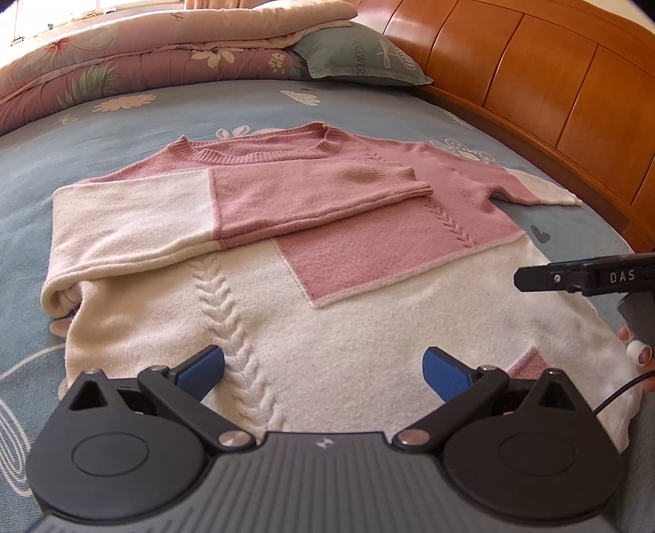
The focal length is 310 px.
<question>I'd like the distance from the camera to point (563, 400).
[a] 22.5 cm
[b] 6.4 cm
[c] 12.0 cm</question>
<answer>[b]</answer>
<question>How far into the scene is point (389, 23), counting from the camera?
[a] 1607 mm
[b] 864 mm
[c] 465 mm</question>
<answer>[b]</answer>
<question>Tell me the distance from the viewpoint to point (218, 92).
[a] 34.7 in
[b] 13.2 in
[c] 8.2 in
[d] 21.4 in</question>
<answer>[d]</answer>
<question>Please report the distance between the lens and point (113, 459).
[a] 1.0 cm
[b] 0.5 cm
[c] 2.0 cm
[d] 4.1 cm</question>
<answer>[d]</answer>
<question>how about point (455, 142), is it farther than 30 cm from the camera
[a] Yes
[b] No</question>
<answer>[a]</answer>
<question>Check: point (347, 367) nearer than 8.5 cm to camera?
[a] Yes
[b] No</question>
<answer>[b]</answer>
